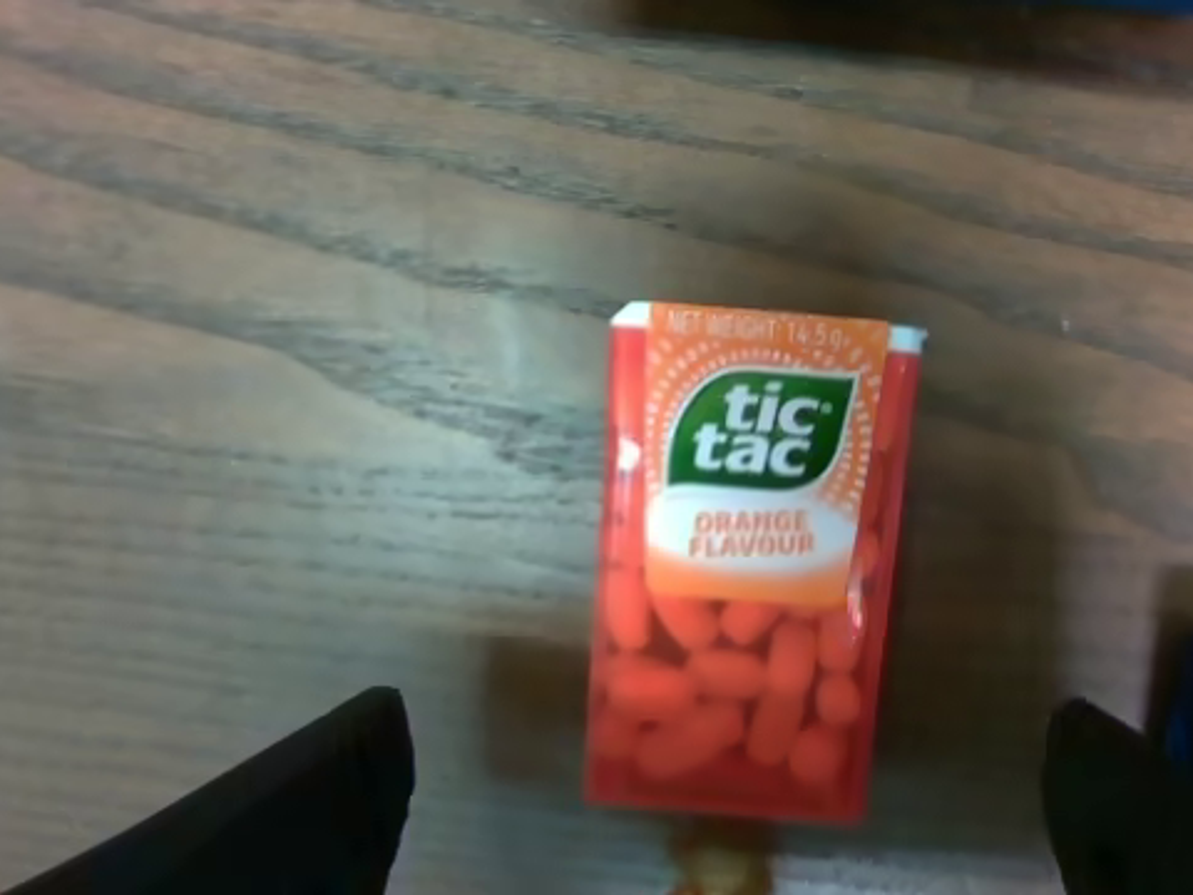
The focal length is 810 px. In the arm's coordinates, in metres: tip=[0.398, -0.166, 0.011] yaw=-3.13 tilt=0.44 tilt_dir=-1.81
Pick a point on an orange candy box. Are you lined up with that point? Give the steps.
Orange candy box: pixel (741, 560)
Going straight down, the gripper lands at: (710, 733)
Gap right in the picture: about 0.003 m
Gap up in the picture: about 0.022 m
Picture right, in the arm's axes = (cos(yaw), sin(yaw)) = (cos(-3.13), sin(-3.13)) = (-1.000, -0.012)
Picture up, in the arm's axes = (-sin(yaw), cos(yaw)) = (0.012, -1.000)
Move = gap right * picture right + gap up * picture up = 0.003 * (-1.000, -0.012) + 0.022 * (0.012, -1.000) = (-0.003, -0.022) m
Goal = tip + move = (0.398, -0.166) + (-0.003, -0.022) = (0.395, -0.188) m
Distance to move = sqrt((-0.003)^2 + (-0.022)^2) = 0.022 m
Lined up (within 0.02 m)? 0.022 >= 0.02, so no
